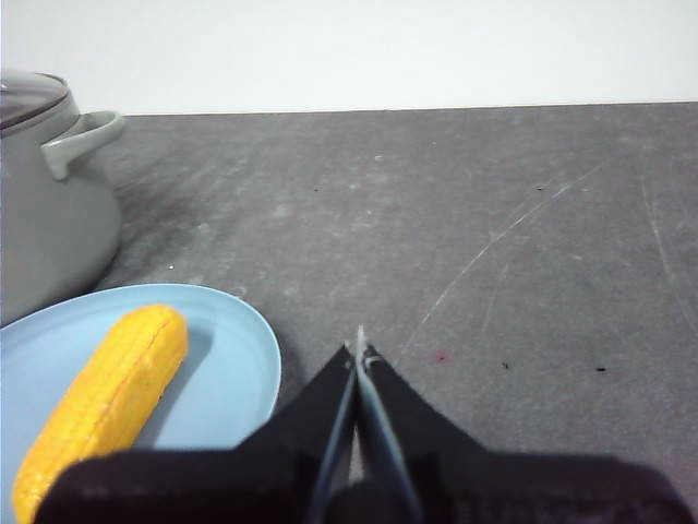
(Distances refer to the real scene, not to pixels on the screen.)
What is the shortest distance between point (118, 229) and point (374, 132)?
0.38 metres

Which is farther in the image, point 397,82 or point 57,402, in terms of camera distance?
point 397,82

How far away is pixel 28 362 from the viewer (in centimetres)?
30.5

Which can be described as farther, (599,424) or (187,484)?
(599,424)

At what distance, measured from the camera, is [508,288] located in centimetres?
35.5

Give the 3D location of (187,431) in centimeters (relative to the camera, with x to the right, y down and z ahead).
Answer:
(-9.0, 9.0, 26.0)

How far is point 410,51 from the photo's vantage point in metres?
0.70

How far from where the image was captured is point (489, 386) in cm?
28.0

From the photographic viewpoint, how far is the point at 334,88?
744 mm

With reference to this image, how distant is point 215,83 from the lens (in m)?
0.76

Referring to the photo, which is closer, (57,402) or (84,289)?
(57,402)

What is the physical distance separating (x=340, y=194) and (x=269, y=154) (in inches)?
6.36

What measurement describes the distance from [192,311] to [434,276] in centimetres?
17.7

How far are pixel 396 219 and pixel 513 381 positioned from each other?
0.21 m

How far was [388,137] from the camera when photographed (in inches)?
25.65

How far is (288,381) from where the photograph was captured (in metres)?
0.29

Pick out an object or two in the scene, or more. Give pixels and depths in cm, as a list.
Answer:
- corn (109, 404): 23.5 cm
- plate (224, 377): 29.3 cm

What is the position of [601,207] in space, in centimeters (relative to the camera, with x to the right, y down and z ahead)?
(22.1, -4.8, 44.8)
